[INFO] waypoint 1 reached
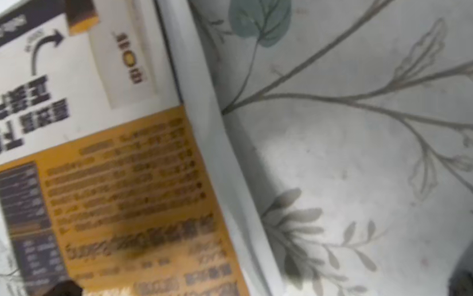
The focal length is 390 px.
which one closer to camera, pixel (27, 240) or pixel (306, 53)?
Pixel (306, 53).
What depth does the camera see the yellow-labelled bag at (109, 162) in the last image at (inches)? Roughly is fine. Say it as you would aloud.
Five inches.
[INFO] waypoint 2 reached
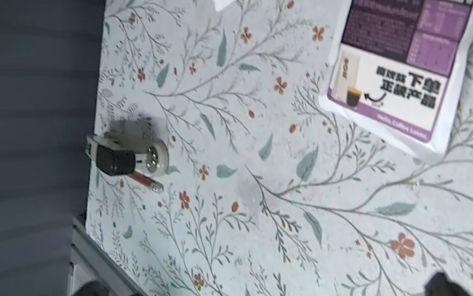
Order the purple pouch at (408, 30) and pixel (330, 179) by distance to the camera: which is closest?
The purple pouch at (408, 30).
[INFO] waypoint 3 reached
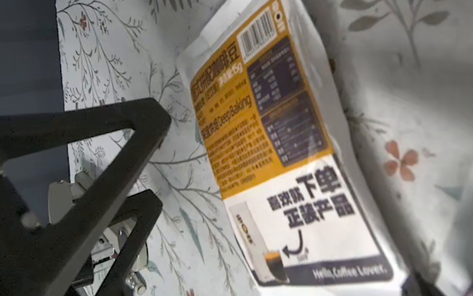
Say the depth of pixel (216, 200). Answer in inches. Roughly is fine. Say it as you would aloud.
Eight inches.
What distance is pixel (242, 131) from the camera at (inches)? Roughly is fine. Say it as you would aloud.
Six inches.
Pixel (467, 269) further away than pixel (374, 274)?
No.
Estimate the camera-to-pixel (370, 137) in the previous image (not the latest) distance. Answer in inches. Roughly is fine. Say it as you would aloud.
Ten inches.
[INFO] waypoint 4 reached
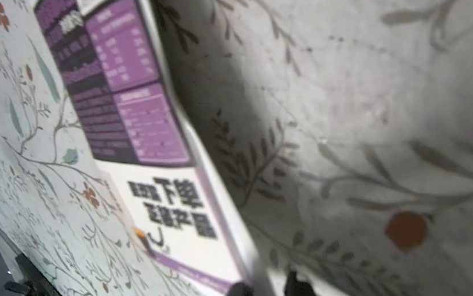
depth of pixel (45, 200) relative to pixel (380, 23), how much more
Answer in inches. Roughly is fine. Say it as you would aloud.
Ten inches.
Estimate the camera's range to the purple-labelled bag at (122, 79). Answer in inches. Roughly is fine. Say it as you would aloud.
Four inches.
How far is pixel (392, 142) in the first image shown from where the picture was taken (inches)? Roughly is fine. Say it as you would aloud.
Four inches.
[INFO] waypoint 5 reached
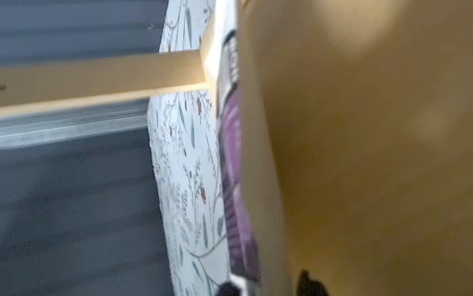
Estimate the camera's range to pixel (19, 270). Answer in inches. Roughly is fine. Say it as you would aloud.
Twenty-four inches.
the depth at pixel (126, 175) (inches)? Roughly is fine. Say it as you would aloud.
Twenty-seven inches.
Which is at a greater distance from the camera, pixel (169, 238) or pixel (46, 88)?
Pixel (169, 238).
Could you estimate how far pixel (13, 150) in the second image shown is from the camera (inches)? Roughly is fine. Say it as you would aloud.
Twenty-three inches.
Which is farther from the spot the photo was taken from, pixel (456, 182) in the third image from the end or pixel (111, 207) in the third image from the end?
Pixel (111, 207) in the third image from the end.
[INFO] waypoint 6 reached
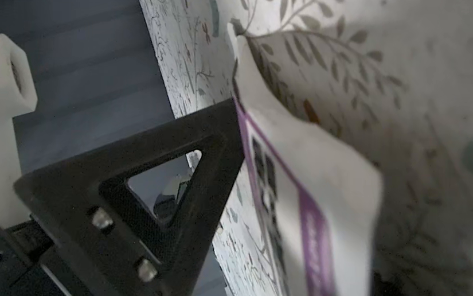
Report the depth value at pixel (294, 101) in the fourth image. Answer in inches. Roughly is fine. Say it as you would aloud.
Three inches.
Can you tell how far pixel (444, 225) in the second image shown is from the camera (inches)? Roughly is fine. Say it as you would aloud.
Nine inches.
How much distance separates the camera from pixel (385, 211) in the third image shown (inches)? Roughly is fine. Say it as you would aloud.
Five inches.
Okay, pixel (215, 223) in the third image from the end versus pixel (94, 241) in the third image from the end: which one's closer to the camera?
Pixel (215, 223) in the third image from the end.
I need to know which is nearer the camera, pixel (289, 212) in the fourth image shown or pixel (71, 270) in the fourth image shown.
Pixel (289, 212) in the fourth image shown.
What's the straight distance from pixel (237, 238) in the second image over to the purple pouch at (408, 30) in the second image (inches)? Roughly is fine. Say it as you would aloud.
Nine inches.
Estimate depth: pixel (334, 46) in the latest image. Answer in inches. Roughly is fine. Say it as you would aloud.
Three inches.
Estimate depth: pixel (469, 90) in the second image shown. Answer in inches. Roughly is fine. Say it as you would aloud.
Eight inches.
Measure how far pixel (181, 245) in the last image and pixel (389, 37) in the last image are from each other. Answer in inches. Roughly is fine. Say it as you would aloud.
Four inches.
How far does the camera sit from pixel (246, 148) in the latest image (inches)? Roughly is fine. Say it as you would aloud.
Five inches.
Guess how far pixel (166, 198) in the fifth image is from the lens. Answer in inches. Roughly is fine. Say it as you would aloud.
Twenty-two inches.
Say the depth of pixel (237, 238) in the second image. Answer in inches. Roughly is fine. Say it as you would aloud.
Fifteen inches.
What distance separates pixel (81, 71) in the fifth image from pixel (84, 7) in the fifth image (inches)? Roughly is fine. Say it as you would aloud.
Twelve inches.
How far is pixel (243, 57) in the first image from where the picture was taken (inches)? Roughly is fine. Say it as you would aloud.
Four inches.
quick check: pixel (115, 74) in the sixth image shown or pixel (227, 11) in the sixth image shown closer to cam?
Pixel (227, 11) in the sixth image shown.
